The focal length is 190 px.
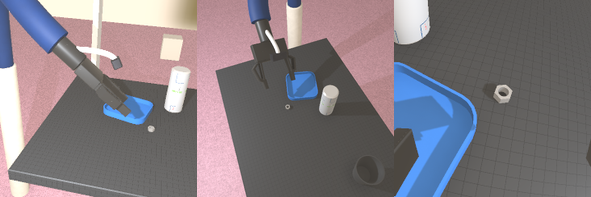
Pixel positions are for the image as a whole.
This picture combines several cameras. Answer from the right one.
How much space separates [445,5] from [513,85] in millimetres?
173

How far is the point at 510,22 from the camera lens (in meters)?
0.258

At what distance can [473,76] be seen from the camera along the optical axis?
19.9 cm

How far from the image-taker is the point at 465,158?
0.507 feet

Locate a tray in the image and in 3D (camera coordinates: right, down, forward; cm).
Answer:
(417, 111), at (-7.0, 1.2, 16.6)

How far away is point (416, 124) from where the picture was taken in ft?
0.525

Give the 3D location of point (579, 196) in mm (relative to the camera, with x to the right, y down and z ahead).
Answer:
(82, 93, 148)

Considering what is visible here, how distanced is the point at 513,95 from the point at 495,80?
0.086 ft

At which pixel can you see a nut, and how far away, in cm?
[502,90], 19.1 cm

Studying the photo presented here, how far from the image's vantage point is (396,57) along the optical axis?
19.8 centimetres

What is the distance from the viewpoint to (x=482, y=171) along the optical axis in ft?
0.495

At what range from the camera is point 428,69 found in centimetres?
19.6

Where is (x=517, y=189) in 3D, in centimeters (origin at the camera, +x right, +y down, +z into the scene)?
(2.0, 7.7, 14.6)

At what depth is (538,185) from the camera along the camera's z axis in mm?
150
